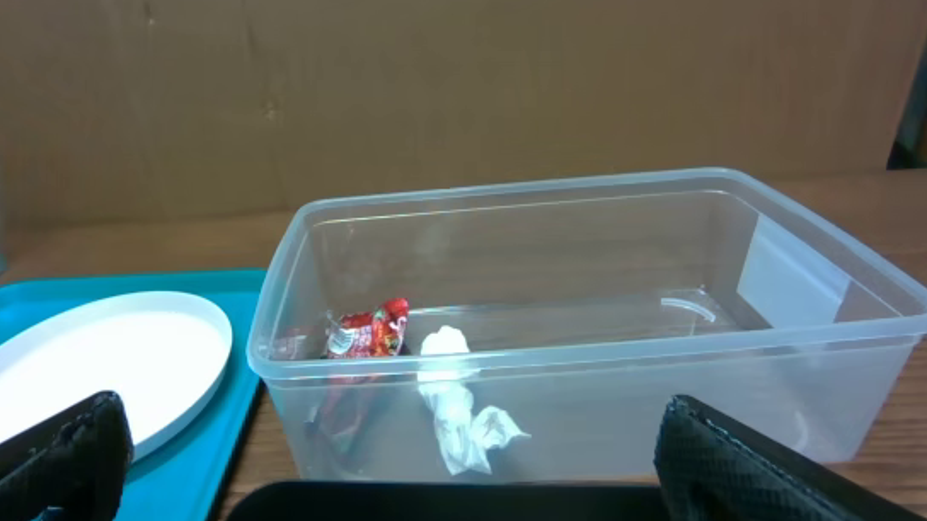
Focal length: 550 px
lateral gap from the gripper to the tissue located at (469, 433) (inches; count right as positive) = 1.5
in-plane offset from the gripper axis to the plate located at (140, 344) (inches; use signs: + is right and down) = -7.7, 7.6
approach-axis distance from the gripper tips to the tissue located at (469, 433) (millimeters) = 138
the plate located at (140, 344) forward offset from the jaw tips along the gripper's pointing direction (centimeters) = 27.4
